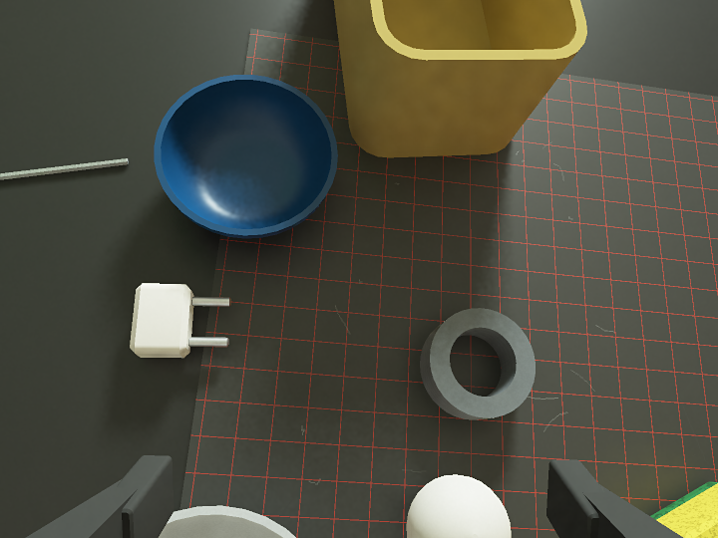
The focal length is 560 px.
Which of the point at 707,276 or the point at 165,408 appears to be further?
the point at 707,276

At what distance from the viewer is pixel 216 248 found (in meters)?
0.28

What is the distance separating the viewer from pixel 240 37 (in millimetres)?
319

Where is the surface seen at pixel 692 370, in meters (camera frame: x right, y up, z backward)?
(0.174, -0.053, -0.294)

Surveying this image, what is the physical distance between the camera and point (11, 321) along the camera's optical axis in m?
0.26

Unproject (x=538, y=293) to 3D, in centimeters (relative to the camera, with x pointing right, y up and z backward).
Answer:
(9.4, -1.3, -29.5)

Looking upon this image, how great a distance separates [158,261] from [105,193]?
0.147 ft

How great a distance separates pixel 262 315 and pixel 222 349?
0.080 ft

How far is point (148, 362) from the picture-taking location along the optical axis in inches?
10.20

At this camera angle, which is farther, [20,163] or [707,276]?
[707,276]

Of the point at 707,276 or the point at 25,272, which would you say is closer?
the point at 25,272

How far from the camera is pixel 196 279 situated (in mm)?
274

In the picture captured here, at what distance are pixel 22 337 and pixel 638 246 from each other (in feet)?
1.04

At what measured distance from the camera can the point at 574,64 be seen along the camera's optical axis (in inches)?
13.64

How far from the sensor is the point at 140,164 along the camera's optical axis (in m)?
0.29

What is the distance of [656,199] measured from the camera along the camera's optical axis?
1.060 ft

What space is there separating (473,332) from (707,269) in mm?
147
